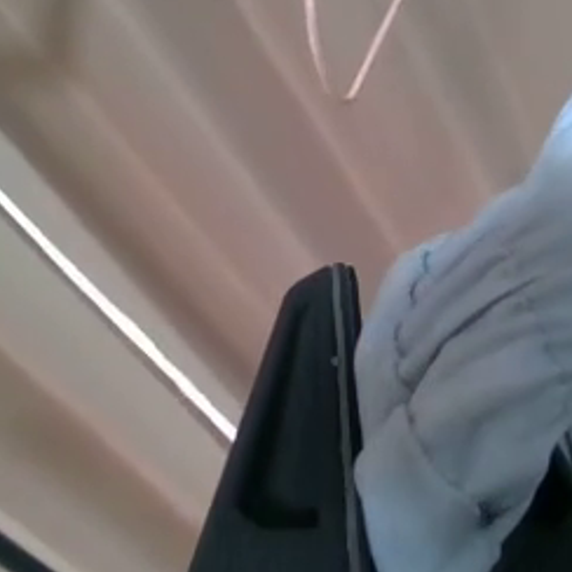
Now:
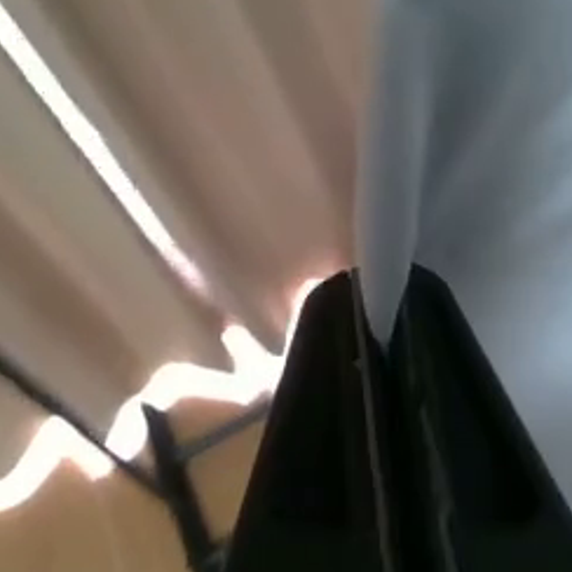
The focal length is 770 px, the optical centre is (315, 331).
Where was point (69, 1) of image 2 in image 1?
[210, 338]
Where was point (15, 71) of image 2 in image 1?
[168, 397]
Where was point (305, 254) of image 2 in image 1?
hidden
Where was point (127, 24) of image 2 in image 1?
[260, 344]
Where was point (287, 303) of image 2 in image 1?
hidden
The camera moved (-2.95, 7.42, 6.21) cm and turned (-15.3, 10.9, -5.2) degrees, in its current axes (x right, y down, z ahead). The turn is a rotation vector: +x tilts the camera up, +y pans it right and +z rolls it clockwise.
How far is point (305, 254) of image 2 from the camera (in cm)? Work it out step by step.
Same point in image 1: hidden, so can't triangulate
Depth by eye ≈ 106.8 cm
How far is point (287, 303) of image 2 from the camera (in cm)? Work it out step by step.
Same point in image 1: hidden, so can't triangulate
Depth by eye ≈ 111.7 cm
